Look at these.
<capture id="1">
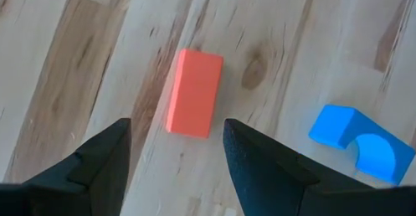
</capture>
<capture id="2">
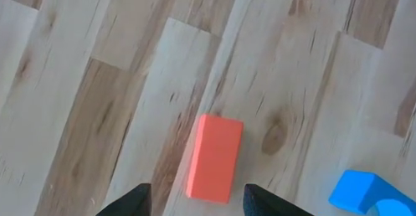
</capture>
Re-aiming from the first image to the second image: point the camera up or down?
up
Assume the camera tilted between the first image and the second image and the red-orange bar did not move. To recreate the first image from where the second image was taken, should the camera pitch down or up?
down
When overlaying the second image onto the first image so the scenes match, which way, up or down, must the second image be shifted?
up
